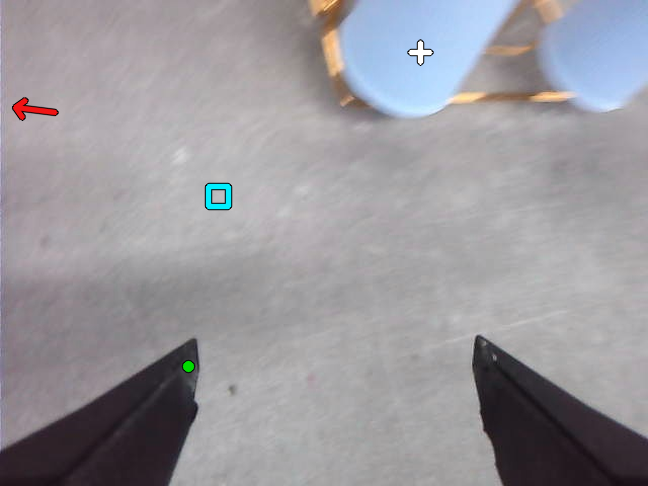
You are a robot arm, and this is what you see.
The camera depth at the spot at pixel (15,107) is 26 centimetres.
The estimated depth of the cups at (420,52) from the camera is 25 centimetres.
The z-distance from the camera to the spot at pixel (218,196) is 28 centimetres.
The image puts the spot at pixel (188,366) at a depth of 11 centimetres.
